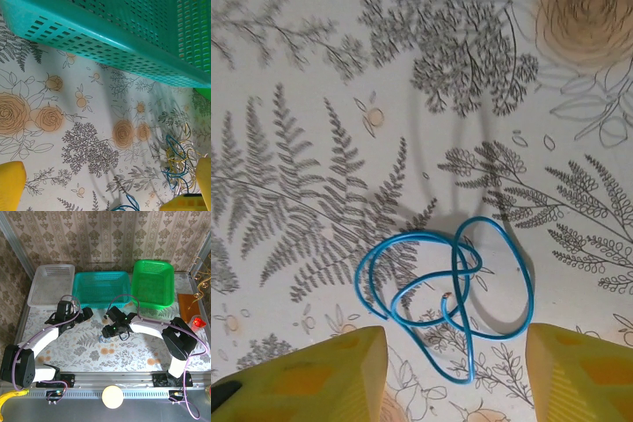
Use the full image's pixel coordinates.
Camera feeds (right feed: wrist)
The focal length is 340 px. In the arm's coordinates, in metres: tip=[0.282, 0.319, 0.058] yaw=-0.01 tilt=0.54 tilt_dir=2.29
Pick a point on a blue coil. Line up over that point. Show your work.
Blue coil: pixel (450, 294)
Going straight down, the gripper lands at: (495, 297)
Offset right in the image: about -0.019 m
Offset up in the image: about 0.000 m
Image right, in the arm's axes = (cos(yaw), sin(yaw)) = (cos(-0.01), sin(-0.01)) = (1.000, -0.010)
Image up, in the arm's axes = (-sin(yaw), cos(yaw)) = (0.010, 1.000)
Move = offset right * image right + offset up * image up = -0.019 * (1.000, -0.010) + 0.000 * (0.010, 1.000) = (-0.019, 0.000) m
New position = tip + move = (0.282, 0.319) + (-0.019, 0.000) = (0.263, 0.319) m
Distance to move = sqrt((-0.019)^2 + 0.000^2) = 0.019 m
Already lined up (within 0.02 m)? 0.019 < 0.02, so yes
